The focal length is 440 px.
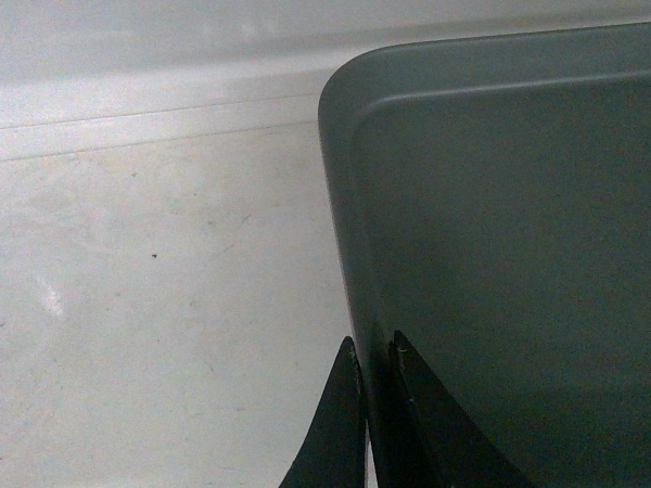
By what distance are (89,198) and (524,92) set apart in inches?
9.14

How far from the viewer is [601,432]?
3.57 inches

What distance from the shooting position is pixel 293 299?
0.694 feet

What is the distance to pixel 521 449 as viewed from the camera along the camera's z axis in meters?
0.090

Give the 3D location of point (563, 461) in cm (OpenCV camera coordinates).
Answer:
(4.9, 4.5, 8.8)

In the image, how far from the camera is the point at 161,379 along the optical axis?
0.192 metres

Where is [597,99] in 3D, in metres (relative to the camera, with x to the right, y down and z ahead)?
(0.093, -0.050, 0.147)

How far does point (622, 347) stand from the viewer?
101mm

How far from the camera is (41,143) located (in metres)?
0.267

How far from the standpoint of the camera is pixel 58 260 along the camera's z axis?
0.232m

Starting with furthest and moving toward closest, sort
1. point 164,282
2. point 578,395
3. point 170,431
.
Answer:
point 164,282 → point 170,431 → point 578,395

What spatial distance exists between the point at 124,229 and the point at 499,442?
21.7cm

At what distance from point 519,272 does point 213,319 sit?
14.4cm

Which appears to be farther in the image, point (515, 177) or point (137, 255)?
point (137, 255)

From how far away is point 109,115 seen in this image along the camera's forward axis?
267 mm

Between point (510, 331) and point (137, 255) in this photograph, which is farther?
point (137, 255)

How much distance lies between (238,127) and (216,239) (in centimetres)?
8.5

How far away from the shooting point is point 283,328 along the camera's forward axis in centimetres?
20.3

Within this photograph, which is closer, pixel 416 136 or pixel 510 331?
pixel 510 331

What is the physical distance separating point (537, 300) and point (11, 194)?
0.928 feet

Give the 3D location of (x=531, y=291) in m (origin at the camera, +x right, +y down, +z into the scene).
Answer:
(0.052, 0.012, 0.109)

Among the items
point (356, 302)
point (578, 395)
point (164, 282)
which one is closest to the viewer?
point (578, 395)

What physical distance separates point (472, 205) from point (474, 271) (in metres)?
0.022
